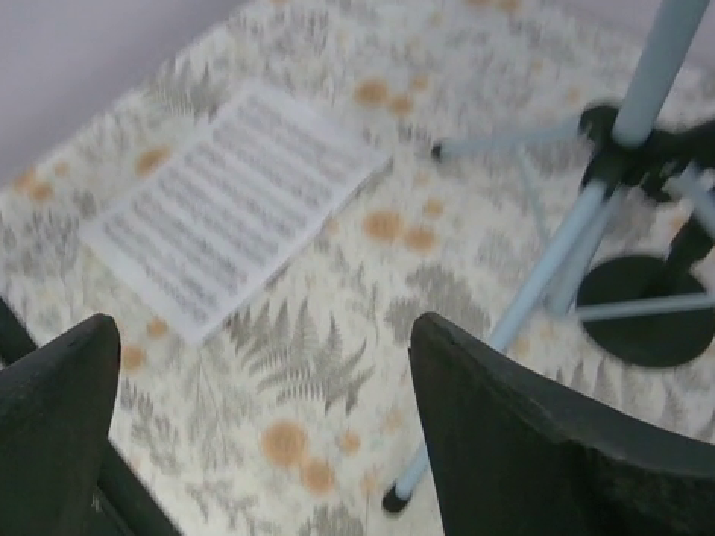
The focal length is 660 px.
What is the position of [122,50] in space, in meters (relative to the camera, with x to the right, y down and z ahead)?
(-0.308, -0.285, 0.817)

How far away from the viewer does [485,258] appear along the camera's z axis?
0.66 meters

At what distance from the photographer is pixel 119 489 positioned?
1.866 ft

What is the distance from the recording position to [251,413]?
59.4cm

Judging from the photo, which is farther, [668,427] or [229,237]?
[229,237]

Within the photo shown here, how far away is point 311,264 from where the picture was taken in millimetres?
665

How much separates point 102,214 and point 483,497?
0.69m

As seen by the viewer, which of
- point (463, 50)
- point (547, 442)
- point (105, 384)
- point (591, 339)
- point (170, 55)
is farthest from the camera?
point (170, 55)

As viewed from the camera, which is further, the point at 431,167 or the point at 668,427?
the point at 431,167

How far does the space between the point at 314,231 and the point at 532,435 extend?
60.4cm

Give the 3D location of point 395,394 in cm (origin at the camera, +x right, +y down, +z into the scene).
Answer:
(3.1, 11.1, 59.7)

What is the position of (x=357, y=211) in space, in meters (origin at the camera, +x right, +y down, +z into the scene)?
(-0.002, -0.059, 0.690)

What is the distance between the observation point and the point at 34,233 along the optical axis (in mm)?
707

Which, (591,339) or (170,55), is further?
(170,55)

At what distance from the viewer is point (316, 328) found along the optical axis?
0.63 meters

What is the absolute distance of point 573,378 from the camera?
59.4 centimetres

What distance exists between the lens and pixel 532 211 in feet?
2.22

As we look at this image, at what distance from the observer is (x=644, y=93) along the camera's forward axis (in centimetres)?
35.3

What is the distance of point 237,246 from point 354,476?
260 mm

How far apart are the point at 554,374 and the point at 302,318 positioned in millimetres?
229

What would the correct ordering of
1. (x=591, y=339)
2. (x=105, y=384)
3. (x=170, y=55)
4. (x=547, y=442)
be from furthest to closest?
(x=170, y=55) > (x=591, y=339) > (x=105, y=384) > (x=547, y=442)

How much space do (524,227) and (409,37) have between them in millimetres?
295

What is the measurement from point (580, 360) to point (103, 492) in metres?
0.44
